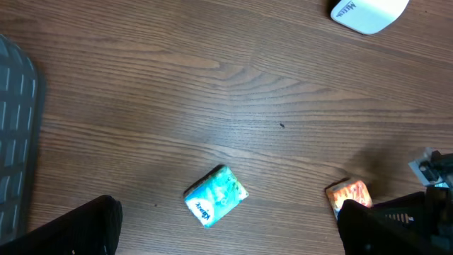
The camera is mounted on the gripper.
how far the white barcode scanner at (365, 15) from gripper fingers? The straight-line distance between the gripper tips and the white barcode scanner at (365, 15) is 383 mm.
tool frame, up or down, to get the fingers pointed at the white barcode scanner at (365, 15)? To aim directly at the white barcode scanner at (365, 15), the end effector must shift, in its own frame, up.
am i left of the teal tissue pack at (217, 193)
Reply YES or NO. NO
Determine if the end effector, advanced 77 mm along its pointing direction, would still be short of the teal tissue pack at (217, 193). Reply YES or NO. YES
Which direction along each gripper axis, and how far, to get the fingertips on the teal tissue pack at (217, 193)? The hand-frame displacement from the fingertips to the teal tissue pack at (217, 193) is 13 mm left, 143 mm down and 169 mm forward.
